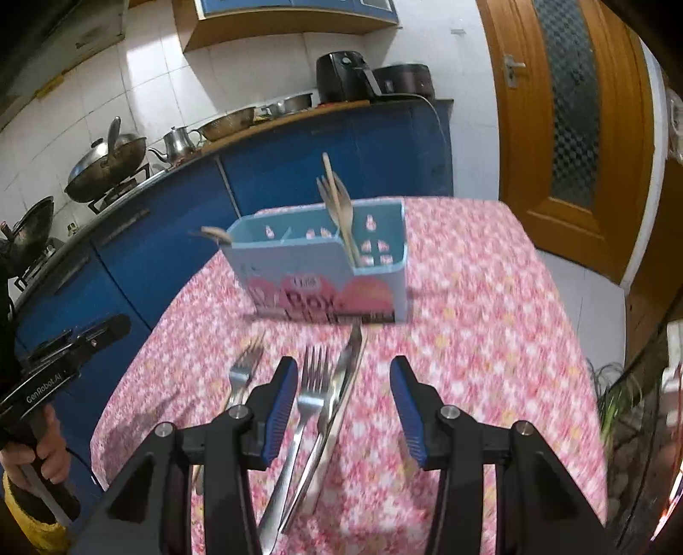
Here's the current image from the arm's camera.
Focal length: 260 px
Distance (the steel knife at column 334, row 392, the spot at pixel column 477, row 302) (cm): 18
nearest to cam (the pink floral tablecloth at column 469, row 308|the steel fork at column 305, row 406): steel fork
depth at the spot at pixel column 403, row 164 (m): 1.01
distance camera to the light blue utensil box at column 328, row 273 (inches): 9
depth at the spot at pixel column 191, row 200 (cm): 54
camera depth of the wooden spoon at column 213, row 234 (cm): 23
